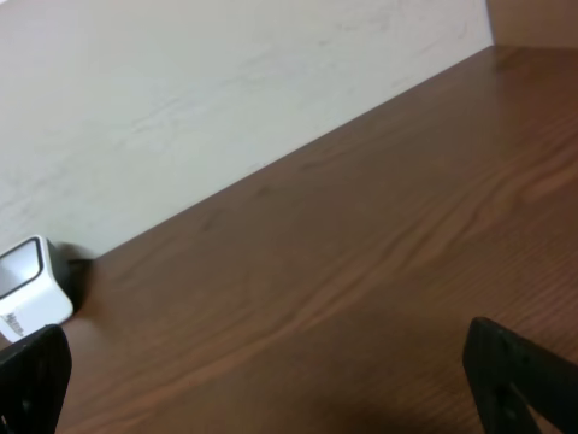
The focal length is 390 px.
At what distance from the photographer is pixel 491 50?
632 millimetres

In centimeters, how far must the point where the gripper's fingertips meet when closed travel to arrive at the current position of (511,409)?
5.5

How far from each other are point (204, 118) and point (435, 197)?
333mm

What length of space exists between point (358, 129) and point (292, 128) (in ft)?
0.324

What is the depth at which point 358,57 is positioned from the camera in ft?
1.914

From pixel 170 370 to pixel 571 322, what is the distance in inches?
11.81

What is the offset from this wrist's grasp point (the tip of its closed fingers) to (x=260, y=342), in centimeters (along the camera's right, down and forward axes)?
(-1.7, 7.1, 23.2)

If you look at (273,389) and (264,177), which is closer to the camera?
(273,389)

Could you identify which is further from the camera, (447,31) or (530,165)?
(447,31)

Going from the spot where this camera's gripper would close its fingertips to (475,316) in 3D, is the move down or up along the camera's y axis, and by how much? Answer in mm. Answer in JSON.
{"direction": "down", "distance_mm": 33}

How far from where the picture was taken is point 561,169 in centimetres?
35.7

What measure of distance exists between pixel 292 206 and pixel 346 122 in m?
0.209

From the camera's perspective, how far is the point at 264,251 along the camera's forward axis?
1.414 feet

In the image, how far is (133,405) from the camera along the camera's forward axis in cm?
32.4

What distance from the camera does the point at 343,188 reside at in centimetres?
47.3

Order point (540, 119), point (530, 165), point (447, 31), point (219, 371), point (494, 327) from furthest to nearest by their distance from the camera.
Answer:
point (447, 31) → point (540, 119) → point (530, 165) → point (219, 371) → point (494, 327)

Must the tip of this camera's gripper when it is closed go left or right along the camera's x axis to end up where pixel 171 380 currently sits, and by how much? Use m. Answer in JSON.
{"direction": "left", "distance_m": 0.095}

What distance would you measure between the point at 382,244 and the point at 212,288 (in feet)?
0.592

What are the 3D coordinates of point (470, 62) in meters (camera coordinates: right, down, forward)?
(0.281, -0.242, 0.626)

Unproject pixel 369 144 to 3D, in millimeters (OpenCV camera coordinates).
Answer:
(108, -99, 539)

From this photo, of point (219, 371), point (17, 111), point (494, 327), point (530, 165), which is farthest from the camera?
point (17, 111)

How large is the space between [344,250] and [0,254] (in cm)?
50.9

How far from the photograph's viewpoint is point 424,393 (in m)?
0.245

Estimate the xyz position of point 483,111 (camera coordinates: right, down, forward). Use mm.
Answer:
(235, -128, 488)

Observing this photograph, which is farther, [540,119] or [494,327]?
[540,119]

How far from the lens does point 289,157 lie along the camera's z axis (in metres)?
0.604

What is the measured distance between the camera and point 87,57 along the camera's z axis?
1.583 feet
